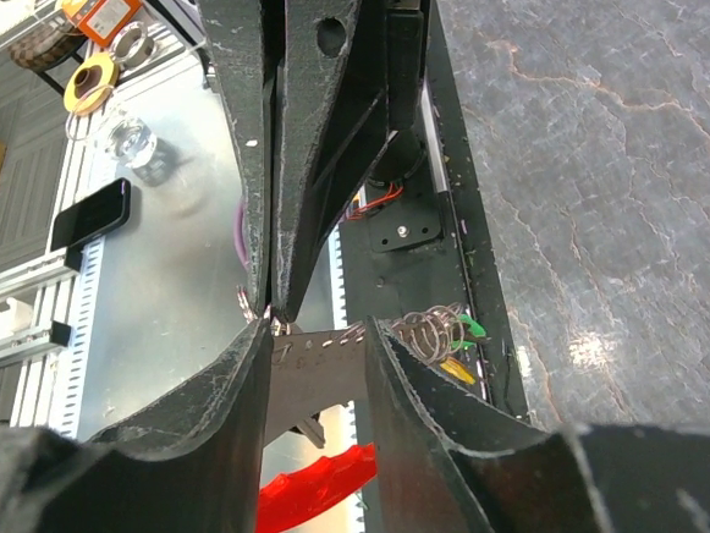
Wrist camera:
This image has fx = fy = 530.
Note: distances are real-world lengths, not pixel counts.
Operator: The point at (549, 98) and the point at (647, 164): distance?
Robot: approximately 0.113 m
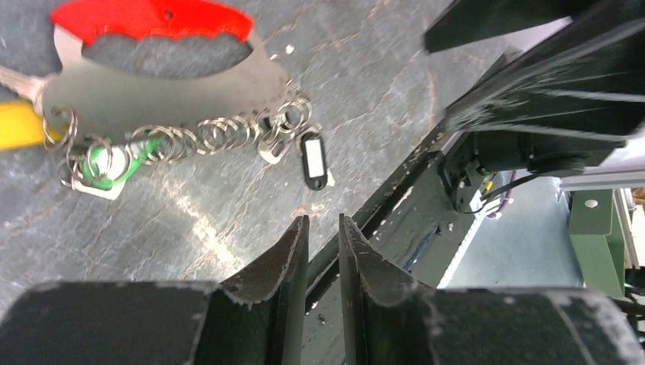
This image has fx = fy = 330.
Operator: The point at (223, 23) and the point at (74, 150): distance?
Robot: approximately 0.125 m
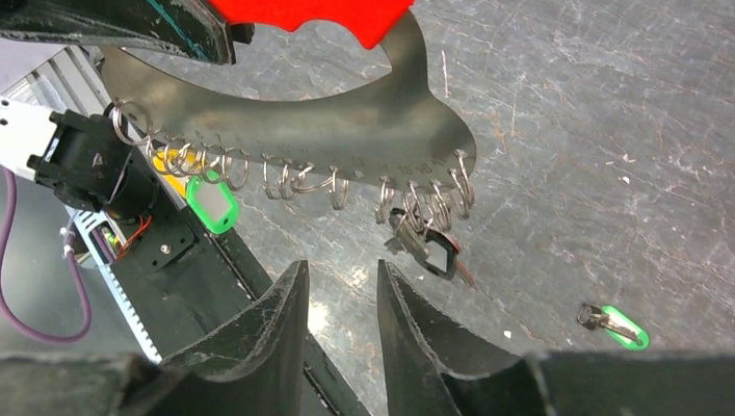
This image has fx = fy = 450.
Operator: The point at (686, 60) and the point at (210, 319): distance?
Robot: approximately 0.595 m
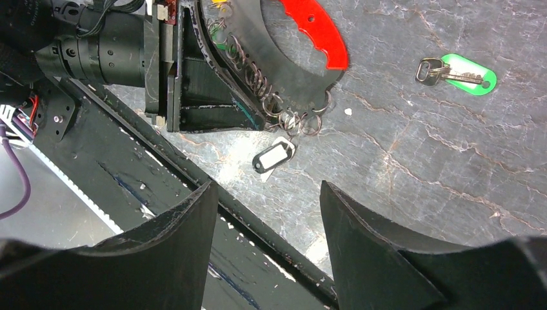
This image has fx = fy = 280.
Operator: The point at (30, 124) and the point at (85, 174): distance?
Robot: approximately 0.120 m
